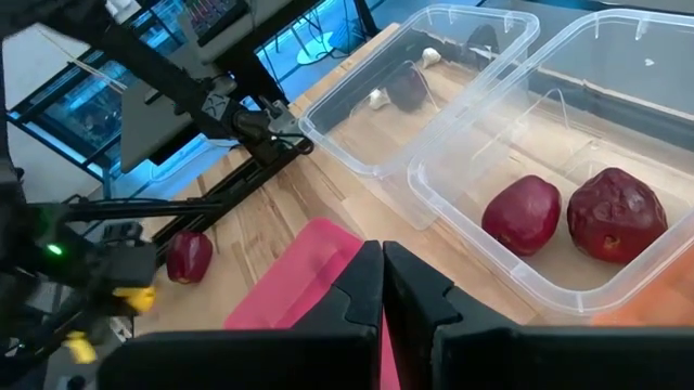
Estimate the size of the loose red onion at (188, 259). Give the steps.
Physical size: about 8.5 cm
Opposite edges: (188, 231), (188, 283)
Apparent size = 283 - 231 = 52 px
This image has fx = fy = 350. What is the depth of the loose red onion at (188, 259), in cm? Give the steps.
Distance = focal length * physical size / apparent size = 350 * 8.5 / 52 = 57.2 cm
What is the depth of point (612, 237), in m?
0.296
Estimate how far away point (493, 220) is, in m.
0.357
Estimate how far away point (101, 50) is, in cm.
44.4
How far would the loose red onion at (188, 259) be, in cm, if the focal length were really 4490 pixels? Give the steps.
Distance = focal length * physical size / apparent size = 4490 * 8.5 / 52 = 733.9 cm
